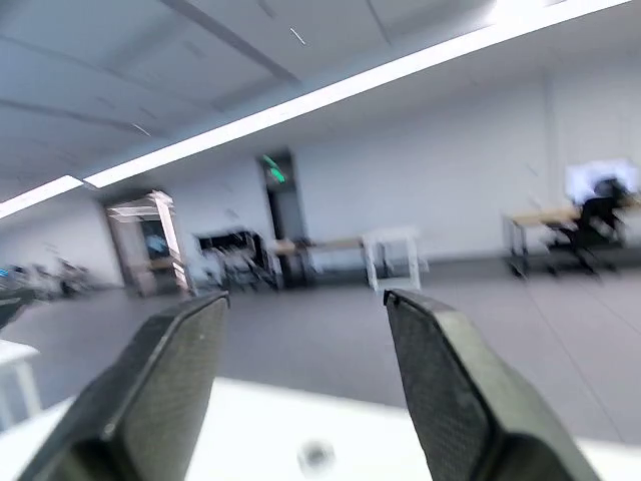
<question>Can you tell if the surface at (433, 346) is more than 5 inches away from the camera? Return a boolean.</question>
<answer>false</answer>
<question>Tell me how far into the scene the surface at (411, 377) sits, measured from the camera. Report lengths in inches.</question>
<answer>3.2 inches</answer>
<question>Along the viewing direction, how far away is the surface at (183, 317) (inches)?</question>
<answer>2.8 inches</answer>
<question>the depth at the surface at (163, 431) (inches)?</question>
<answer>2.4 inches</answer>
<question>Tell me how far into the scene the surface at (117, 431) sits, measured from the camera. Report lengths in inches.</question>
<answer>2.0 inches</answer>
<question>Checking: how far is the surface at (141, 410) from my camera right now (inches)?</question>
<answer>2.2 inches</answer>
<question>Range to the surface at (188, 344) (inches)?</question>
<answer>2.8 inches</answer>
